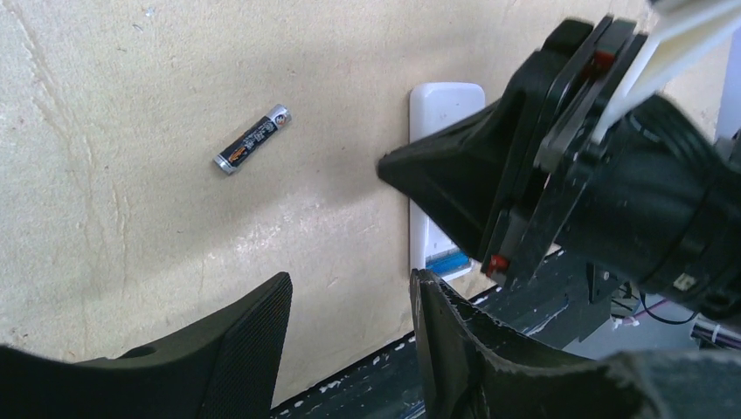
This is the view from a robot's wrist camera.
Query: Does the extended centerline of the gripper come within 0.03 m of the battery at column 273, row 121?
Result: No
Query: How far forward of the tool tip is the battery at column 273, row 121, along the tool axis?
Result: The battery at column 273, row 121 is 0.072 m ahead.
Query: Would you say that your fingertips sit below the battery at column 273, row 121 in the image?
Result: Yes.
